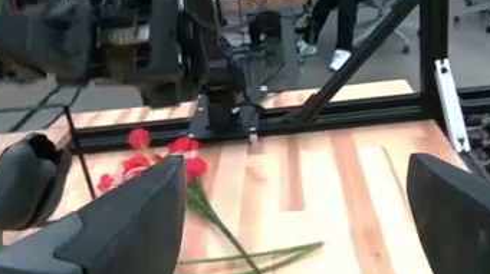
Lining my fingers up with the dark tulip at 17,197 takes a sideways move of 11.1 cm to the left.
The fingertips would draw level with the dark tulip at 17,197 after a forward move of 7.0 cm.
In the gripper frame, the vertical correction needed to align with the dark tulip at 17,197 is 5.1 cm down.
